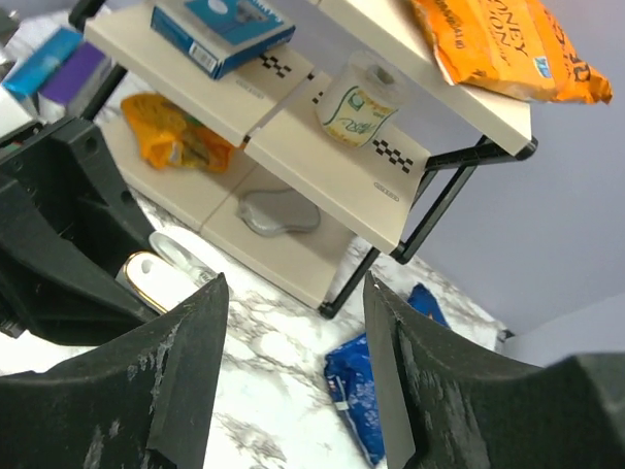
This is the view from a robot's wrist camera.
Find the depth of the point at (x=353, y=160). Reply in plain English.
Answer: Around 57.7 cm.
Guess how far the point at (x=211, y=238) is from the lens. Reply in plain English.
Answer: I'd estimate 65.2 cm.
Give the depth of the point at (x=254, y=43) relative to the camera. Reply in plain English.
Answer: It's roughly 55.6 cm from the lens.
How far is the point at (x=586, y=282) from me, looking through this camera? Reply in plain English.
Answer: The depth is 74.7 cm.
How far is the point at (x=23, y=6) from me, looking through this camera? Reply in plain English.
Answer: Maybe 72.9 cm.
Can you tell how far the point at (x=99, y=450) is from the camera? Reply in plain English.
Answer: I'd estimate 6.3 cm.
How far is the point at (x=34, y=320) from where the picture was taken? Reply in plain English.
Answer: About 20.3 cm.
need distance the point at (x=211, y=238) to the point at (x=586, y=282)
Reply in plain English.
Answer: Approximately 68.3 cm.
